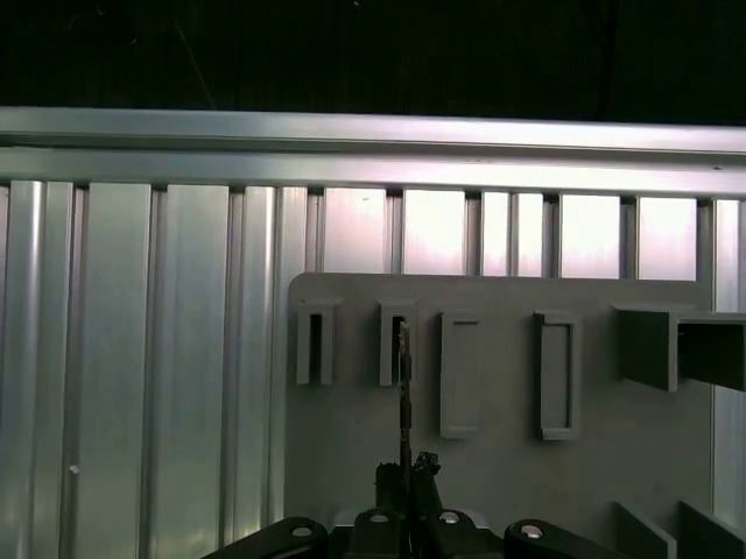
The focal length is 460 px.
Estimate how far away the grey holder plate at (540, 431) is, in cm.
22.6
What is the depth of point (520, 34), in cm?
103.4
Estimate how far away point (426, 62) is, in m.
1.03
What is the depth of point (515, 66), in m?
1.03
